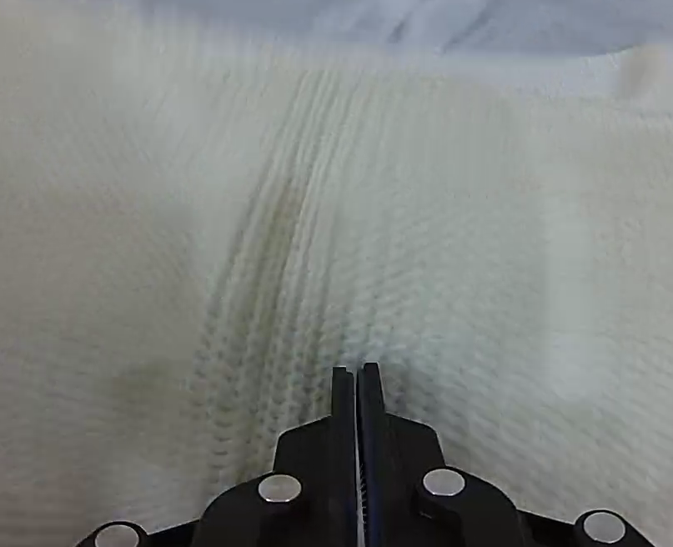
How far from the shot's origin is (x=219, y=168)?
17.6cm

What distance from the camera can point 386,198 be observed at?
0.505ft

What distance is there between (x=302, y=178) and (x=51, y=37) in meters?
0.195

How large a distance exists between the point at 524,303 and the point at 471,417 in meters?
0.034

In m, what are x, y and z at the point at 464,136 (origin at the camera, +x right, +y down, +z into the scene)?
(0.041, -0.043, 0.157)

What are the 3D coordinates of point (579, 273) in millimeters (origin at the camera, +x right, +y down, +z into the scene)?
(67, 0, 133)

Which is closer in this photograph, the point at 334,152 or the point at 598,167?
the point at 598,167

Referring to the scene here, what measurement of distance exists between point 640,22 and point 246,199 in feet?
0.540

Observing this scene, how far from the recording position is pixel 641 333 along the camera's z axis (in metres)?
0.123

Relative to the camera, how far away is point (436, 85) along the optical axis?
0.170 meters

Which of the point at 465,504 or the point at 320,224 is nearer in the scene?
the point at 465,504

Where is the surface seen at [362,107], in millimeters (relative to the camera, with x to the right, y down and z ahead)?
(9, -56, 170)

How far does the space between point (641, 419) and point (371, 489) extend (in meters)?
0.081

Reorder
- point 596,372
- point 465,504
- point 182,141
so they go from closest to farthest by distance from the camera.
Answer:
point 465,504
point 596,372
point 182,141

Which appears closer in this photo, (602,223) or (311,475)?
(311,475)

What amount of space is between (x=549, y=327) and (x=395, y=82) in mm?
99

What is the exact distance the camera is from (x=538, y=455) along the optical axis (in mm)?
122

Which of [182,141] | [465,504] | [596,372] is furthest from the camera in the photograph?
[182,141]

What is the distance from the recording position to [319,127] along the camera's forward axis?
171 millimetres

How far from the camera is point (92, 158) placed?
7.61 inches

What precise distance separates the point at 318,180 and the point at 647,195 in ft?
0.344

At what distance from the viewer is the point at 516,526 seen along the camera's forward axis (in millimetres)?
70

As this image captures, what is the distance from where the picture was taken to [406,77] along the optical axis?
0.570 ft
